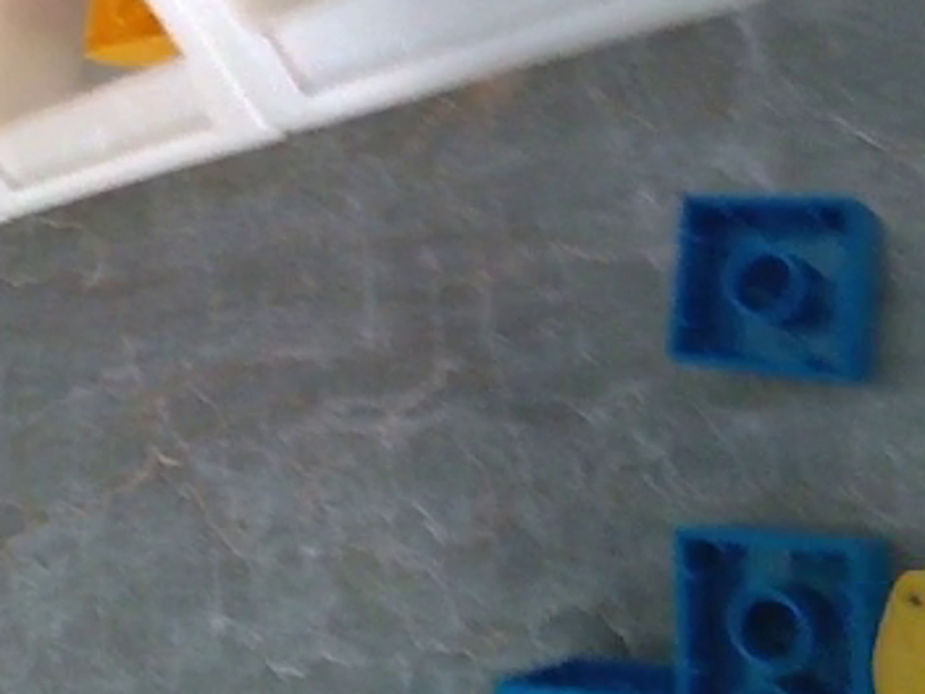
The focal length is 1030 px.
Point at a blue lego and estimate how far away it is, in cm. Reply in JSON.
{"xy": [779, 272], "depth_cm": 18.9}
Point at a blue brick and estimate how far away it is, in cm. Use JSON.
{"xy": [779, 611], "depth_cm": 18.0}
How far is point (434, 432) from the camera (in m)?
0.250
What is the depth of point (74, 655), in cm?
31.7
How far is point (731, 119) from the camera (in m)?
0.217
